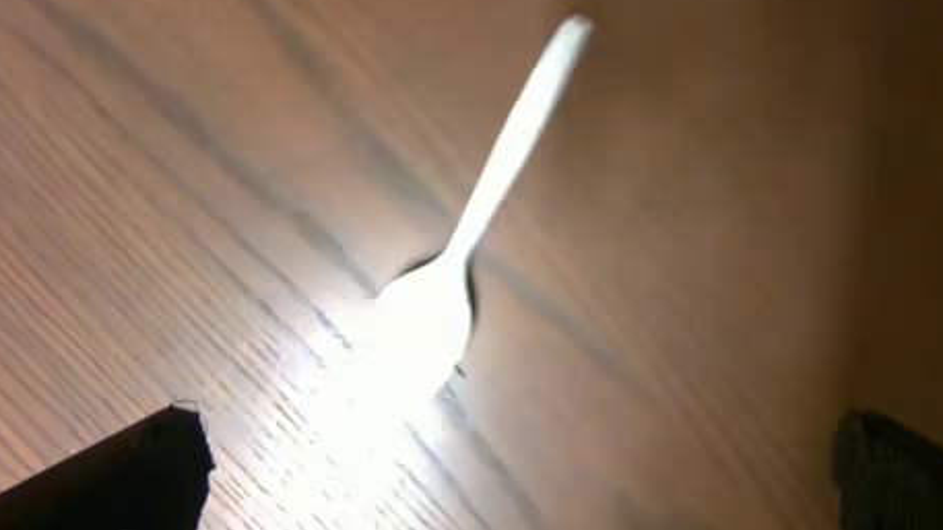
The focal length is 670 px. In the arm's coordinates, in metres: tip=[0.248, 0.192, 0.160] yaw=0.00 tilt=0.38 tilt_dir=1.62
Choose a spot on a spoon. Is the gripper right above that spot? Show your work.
Spoon: at (421, 304)
Where the gripper would land: (519, 262)
Gap right in the picture: about -0.038 m
Gap up in the picture: about -0.016 m
Picture right, in the arm's axes = (cos(yaw), sin(yaw)) = (cos(0.00), sin(0.00)) = (1.000, 0.000)
Picture up, in the arm's axes = (-sin(yaw), cos(yaw)) = (0.000, 1.000)
Move = gap right * picture right + gap up * picture up = -0.038 * (1.000, 0.000) + (-0.016) * (0.000, 1.000) = (-0.038, -0.016) m
Target = tip + move = (0.248, 0.192) + (-0.038, -0.016) = (0.210, 0.176) m
Length of the move = sqrt((-0.038)^2 + (-0.016)^2) = 0.041 m
Lined up (within 0.02 m)? 0.041 >= 0.02, so no
